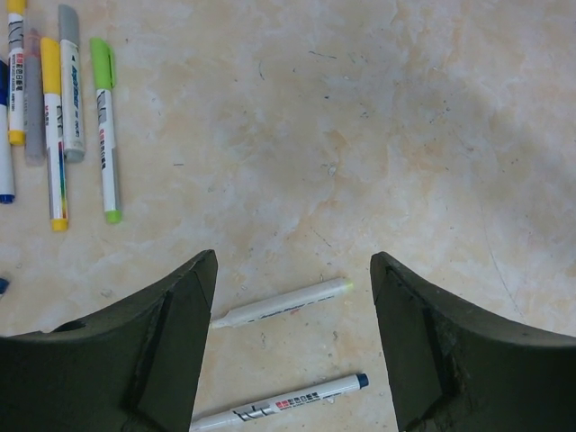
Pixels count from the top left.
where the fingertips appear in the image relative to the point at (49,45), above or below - below
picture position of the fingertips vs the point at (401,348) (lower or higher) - higher
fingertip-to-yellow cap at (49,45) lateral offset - 0.18 m to the left
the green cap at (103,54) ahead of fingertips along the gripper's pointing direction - 0.18 m
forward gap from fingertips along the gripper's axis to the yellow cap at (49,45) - 0.18 m
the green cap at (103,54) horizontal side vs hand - left
